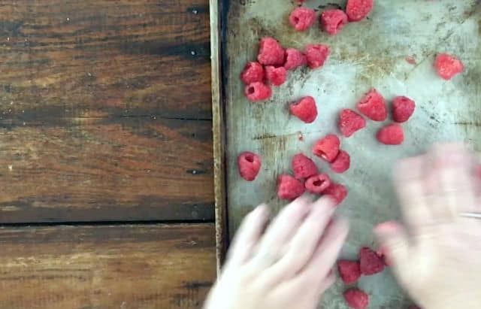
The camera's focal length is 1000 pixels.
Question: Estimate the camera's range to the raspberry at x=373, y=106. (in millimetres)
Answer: around 735 mm

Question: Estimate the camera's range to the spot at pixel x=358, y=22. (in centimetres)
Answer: around 74.4 cm

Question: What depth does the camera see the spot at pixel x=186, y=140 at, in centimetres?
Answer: around 75.9 cm

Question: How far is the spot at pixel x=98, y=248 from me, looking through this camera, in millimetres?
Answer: around 765 mm

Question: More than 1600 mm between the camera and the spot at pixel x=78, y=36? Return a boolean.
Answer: false

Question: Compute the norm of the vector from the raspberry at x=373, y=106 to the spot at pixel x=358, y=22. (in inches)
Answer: around 2.5 in

